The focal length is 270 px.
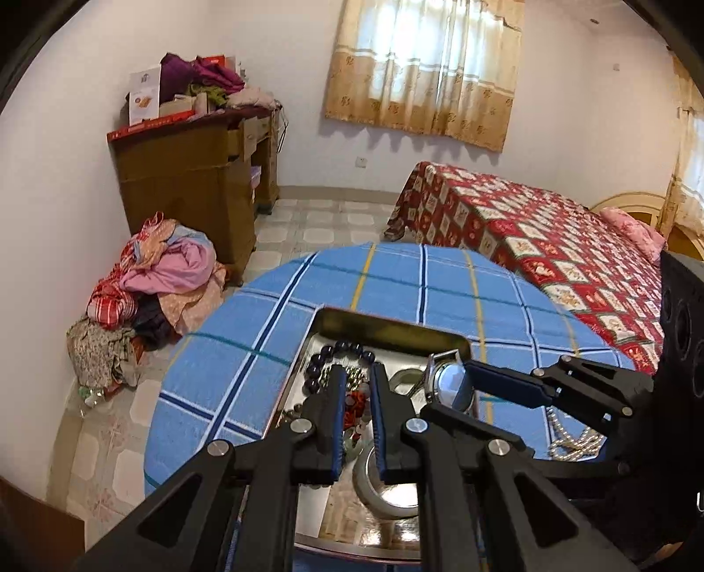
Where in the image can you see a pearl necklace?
(572,440)

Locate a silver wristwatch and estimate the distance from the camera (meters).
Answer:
(449, 379), 0.133 meters

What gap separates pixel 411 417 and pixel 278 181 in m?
2.29

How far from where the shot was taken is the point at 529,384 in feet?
0.39

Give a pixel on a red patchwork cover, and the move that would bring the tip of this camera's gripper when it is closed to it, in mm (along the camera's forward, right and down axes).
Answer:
(550, 247), offset (439, 517, -184)

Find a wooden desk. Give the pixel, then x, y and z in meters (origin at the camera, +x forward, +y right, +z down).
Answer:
(189, 176), at (0.838, -0.654, -0.501)

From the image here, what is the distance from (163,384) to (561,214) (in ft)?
4.84

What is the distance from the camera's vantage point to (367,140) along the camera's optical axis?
1.83m

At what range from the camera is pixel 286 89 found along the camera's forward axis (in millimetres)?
1478

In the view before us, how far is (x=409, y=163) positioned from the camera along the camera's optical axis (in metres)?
1.98

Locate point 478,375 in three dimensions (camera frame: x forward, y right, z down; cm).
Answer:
(14.0, 7.0, 4.1)

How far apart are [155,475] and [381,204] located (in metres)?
2.32

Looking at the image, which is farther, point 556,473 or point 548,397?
point 548,397

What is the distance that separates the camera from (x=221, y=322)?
0.26 m

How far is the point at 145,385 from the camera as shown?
2.490ft

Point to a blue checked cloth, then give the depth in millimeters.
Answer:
(247, 365), 230 millimeters

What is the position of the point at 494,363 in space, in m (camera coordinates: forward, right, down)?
(0.271, 0.156, 0.068)

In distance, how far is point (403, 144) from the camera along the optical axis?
1.87 metres

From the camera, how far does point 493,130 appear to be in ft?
5.52

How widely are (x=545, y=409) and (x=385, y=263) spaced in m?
0.28

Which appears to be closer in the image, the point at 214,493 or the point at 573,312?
the point at 214,493

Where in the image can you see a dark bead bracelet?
(339, 349)

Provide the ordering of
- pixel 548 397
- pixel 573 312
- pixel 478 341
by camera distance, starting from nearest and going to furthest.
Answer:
pixel 548 397 < pixel 478 341 < pixel 573 312
